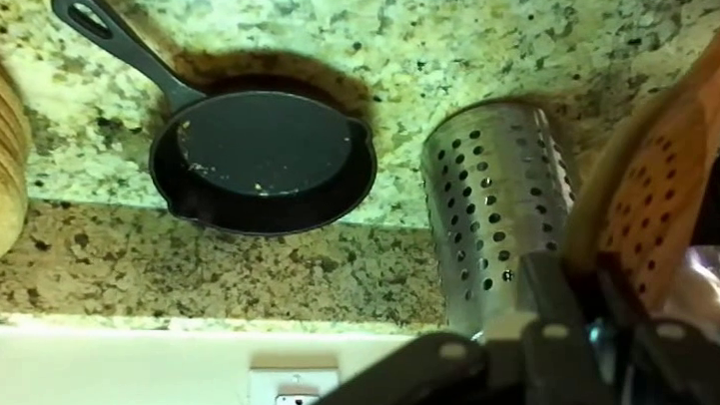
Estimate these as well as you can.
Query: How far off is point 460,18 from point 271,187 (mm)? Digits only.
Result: 207
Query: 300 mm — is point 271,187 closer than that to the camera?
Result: nope
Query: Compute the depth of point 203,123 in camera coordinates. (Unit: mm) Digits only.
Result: 528
